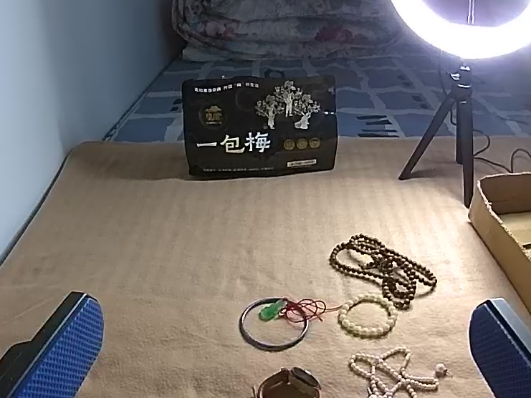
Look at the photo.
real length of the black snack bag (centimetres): 23.4
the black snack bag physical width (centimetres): 15.0
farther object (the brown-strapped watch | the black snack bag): black snack bag
